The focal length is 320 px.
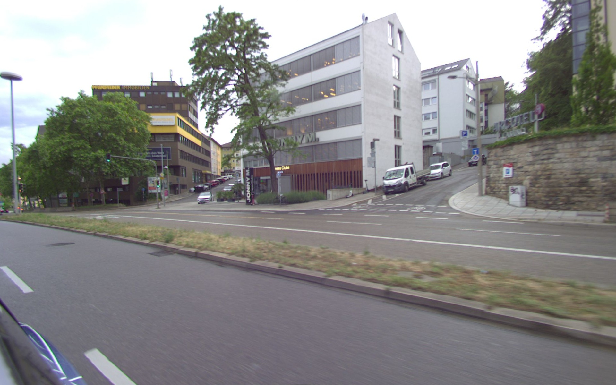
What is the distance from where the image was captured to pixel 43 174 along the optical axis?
58753 millimetres

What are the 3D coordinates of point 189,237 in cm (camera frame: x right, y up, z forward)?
(-344, -137, 967)

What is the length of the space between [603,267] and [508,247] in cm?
203

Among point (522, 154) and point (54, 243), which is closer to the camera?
point (54, 243)

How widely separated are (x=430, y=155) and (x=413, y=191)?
2081cm

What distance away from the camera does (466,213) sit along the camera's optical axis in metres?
16.4

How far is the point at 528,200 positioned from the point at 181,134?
67.7 meters

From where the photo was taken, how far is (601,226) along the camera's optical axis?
11.5 metres

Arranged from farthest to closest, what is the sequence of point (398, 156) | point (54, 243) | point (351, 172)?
point (398, 156), point (351, 172), point (54, 243)

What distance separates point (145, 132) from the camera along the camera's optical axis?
55043 mm

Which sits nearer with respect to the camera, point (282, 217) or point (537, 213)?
point (537, 213)

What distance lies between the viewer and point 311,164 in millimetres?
36068

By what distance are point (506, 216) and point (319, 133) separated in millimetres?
23095

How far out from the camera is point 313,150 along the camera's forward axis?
36103 millimetres

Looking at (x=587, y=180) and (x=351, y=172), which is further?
(x=351, y=172)

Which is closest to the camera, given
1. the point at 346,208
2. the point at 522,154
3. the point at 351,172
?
the point at 522,154

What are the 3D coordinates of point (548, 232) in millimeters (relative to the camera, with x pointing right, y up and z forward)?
(7898, -1280, 10311)

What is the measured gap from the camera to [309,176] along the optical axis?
1430 inches

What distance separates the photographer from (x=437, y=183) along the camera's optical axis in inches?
1159

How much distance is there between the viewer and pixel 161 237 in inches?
396

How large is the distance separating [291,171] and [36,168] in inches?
1725

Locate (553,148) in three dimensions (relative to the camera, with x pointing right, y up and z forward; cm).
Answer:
(1243, 209, 1588)

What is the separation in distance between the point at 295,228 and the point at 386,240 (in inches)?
178
